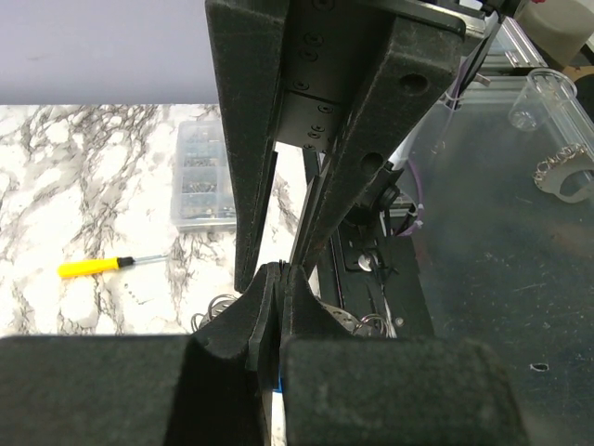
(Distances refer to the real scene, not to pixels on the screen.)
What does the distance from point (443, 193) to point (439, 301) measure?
0.663ft

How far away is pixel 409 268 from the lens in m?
0.556

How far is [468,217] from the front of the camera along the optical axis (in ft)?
2.011

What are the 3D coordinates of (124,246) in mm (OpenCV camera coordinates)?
(-260, 28, 537)

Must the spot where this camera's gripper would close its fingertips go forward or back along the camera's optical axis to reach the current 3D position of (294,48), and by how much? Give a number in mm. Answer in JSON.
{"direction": "back", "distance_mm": 32}

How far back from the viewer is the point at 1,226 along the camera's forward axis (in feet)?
1.768

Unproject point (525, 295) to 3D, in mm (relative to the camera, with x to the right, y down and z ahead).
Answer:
(344, 103, 549)

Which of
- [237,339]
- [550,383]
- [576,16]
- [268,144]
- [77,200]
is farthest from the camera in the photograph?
[576,16]

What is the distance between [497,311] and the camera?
20.93 inches

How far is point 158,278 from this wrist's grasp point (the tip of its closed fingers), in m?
0.420

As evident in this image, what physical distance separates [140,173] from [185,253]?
0.175 m

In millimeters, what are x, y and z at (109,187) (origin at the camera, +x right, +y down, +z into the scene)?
(-311, -66, 588)

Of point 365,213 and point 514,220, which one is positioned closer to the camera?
point 365,213

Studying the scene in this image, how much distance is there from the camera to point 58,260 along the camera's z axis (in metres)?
0.518

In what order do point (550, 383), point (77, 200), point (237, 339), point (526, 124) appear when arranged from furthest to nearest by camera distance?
1. point (526, 124)
2. point (77, 200)
3. point (550, 383)
4. point (237, 339)

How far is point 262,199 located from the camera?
0.143 metres

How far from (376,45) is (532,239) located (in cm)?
61.9

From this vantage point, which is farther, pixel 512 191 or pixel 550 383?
pixel 512 191

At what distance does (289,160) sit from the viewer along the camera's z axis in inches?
25.48

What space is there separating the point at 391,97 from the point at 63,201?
0.612m

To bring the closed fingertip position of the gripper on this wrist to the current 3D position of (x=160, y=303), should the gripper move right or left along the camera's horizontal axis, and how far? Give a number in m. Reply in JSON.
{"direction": "left", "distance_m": 0.186}

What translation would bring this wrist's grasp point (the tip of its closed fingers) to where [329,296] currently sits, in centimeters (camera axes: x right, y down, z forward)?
(5.0, 8.1, 37.7)

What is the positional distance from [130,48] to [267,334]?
70.3 centimetres

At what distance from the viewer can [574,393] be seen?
1.579ft

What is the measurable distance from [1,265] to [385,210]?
0.543m

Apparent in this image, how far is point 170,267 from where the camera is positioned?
526mm

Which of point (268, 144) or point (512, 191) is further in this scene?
point (512, 191)
